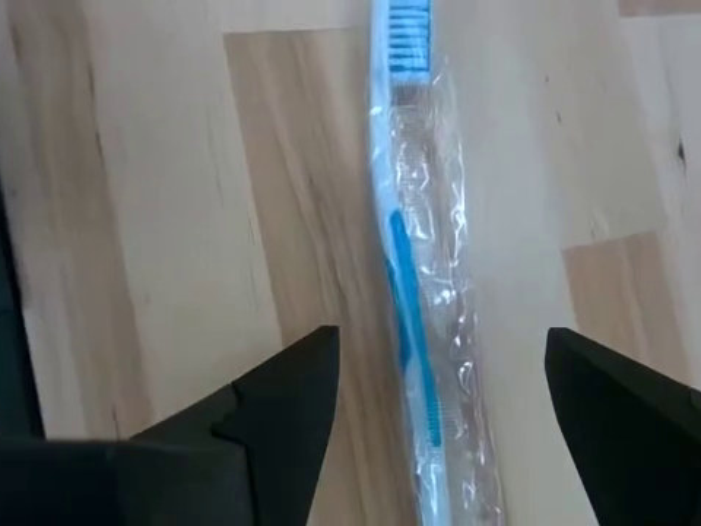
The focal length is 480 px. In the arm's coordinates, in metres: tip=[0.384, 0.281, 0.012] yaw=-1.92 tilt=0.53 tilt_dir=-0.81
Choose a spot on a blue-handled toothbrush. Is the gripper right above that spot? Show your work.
Blue-handled toothbrush: at (406, 278)
Going straight down, the gripper lands at: (426, 343)
Gap right in the picture ~ -0.006 m
Gap up in the picture ~ 0.016 m
Picture right, in the arm's axes = (cos(yaw), sin(yaw)) = (cos(-1.92), sin(-1.92)) = (-0.342, -0.940)
Picture up, in the arm's axes = (-sin(yaw), cos(yaw)) = (0.940, -0.342)
Move = gap right * picture right + gap up * picture up = -0.006 * (-0.342, -0.940) + 0.016 * (0.940, -0.342) = (0.017, 0.000) m
New position = tip + move = (0.384, 0.281) + (0.017, 0.000) = (0.401, 0.281) m
Distance to move = sqrt(0.017**2 + 0.000**2) = 0.017 m
Lined up (within 0.02 m)? 0.017 < 0.02, so yes
